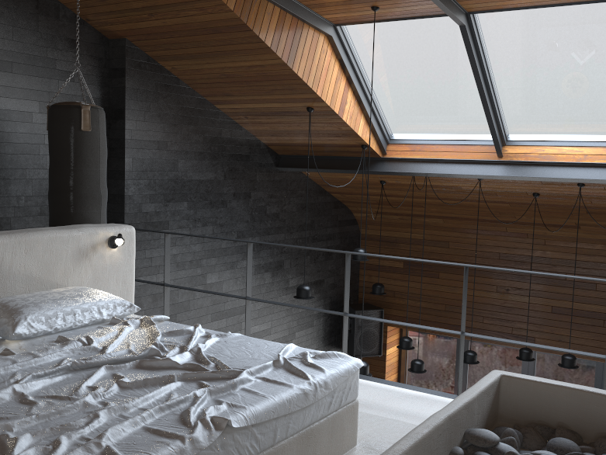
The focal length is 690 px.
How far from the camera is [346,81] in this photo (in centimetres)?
683

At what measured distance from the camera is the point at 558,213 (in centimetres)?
803

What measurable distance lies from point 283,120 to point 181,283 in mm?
1995

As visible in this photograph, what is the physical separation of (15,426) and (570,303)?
774 centimetres

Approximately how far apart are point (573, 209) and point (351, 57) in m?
3.14

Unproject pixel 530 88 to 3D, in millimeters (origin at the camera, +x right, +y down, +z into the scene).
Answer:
(2099, -1278, 6324)

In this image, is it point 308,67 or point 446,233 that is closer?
point 308,67

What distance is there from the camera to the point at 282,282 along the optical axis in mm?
8617

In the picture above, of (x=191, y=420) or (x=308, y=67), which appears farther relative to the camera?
(x=308, y=67)

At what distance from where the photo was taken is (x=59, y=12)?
5.83m

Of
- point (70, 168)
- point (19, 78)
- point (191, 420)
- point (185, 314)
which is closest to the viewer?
point (191, 420)

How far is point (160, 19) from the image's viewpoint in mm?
5698

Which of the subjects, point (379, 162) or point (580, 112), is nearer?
point (580, 112)

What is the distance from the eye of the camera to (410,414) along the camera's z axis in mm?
4349

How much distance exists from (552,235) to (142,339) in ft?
21.2

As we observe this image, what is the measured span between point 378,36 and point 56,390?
482 centimetres

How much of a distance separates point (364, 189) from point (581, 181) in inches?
119

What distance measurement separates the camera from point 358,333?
964cm

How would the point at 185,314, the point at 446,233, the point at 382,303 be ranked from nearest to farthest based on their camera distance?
the point at 185,314 < the point at 446,233 < the point at 382,303

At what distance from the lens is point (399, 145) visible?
756cm

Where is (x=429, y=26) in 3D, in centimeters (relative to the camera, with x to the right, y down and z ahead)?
(114, -181, 619)

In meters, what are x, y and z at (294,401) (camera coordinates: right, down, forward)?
(-0.03, 0.71, 2.82)

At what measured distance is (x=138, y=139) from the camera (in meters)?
6.42
